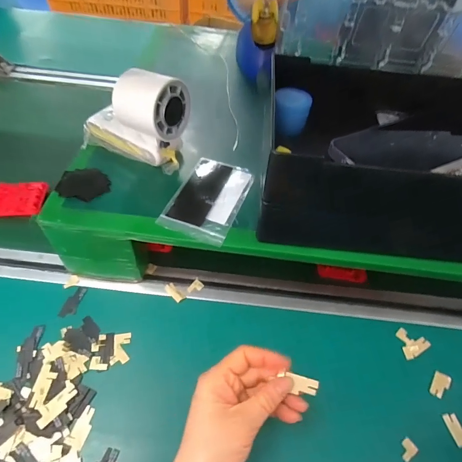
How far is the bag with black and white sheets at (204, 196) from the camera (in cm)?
36.0
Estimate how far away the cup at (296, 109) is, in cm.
33.4
